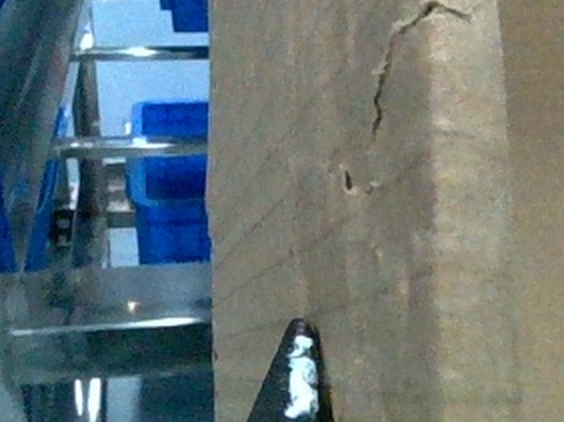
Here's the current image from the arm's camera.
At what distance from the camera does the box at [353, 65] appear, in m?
I'd estimate 0.08 meters.
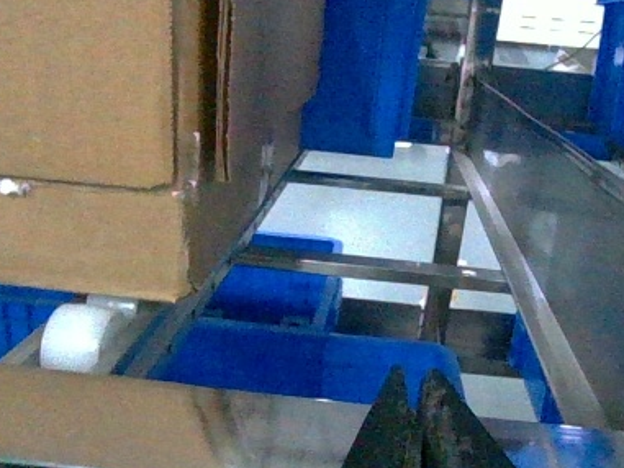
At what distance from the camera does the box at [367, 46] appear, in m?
I'd estimate 0.56 meters.
